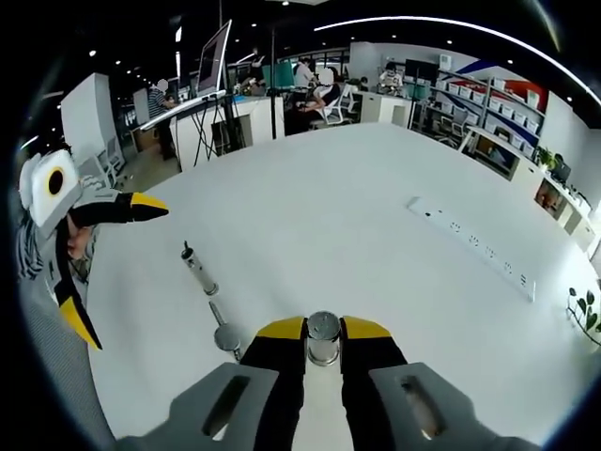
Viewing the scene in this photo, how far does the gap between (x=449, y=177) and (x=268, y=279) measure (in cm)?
49.4

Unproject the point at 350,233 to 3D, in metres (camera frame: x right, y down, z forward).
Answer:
(0.051, 0.005, 0.263)

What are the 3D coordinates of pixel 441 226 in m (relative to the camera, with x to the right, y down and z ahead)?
(0.210, -0.005, 0.276)

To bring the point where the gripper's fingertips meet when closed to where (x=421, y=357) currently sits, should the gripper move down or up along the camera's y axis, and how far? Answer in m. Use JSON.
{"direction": "down", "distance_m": 0.060}

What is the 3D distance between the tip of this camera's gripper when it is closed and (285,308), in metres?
0.069

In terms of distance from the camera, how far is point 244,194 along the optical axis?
1.090 feet

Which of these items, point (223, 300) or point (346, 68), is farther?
point (346, 68)

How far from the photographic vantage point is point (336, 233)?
0.863ft

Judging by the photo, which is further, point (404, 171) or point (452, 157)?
point (452, 157)

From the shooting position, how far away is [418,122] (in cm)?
388.6

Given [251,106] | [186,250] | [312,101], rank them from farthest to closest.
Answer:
[312,101] > [251,106] > [186,250]

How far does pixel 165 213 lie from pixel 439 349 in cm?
32.3

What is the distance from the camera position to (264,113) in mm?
1715

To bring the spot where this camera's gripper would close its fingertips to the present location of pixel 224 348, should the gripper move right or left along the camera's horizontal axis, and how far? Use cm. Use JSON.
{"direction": "left", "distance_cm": 5.9}

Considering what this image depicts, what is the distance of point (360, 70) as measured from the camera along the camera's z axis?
4017 mm

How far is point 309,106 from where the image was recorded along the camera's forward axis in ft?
6.654

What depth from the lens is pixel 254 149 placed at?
500 millimetres

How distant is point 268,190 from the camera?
1.123 ft

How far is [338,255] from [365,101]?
350.1 centimetres

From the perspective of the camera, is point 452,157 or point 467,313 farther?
point 452,157

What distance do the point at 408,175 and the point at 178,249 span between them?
465 mm

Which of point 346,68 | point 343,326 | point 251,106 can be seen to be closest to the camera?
point 343,326

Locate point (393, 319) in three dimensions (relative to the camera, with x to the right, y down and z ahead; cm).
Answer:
(8.1, 9.0, 17.4)

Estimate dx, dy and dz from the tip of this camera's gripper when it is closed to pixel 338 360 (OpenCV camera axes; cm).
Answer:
(1.9, 5.3, 2.2)

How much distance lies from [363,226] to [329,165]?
0.655ft

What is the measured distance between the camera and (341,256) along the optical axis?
0.771 feet

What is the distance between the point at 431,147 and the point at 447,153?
0.067 metres
